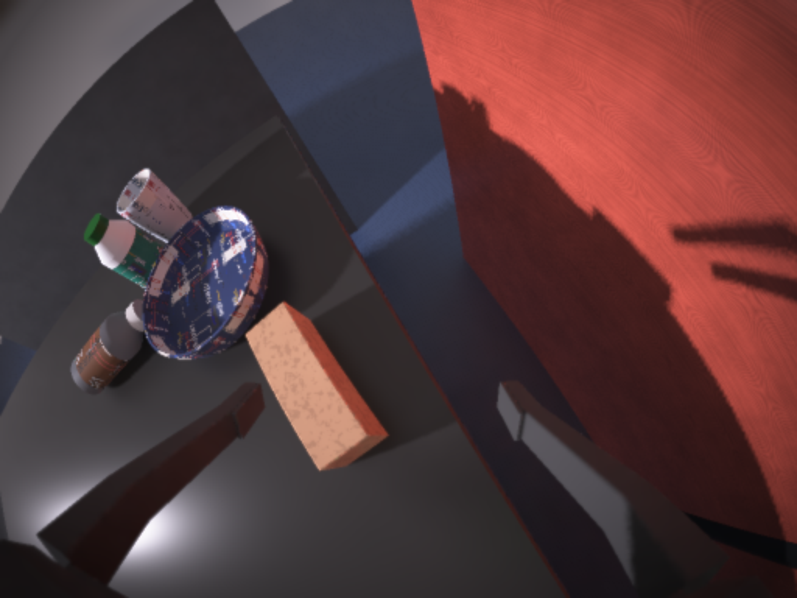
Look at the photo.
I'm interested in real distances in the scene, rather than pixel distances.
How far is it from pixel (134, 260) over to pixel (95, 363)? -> 0.116 metres
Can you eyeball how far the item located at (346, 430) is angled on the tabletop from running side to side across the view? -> 53 degrees
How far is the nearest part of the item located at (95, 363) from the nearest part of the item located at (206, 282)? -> 0.005 metres
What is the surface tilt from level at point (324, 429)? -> 0 degrees
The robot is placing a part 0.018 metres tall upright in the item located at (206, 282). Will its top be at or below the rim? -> yes
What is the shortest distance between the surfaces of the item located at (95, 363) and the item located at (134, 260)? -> 0.025 metres
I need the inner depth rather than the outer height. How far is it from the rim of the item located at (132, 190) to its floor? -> 0.076 metres
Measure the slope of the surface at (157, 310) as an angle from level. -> 75 degrees
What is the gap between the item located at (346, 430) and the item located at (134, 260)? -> 0.181 metres
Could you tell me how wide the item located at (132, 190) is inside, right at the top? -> 0.054 metres
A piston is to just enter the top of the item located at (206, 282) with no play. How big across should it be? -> 0.141 metres
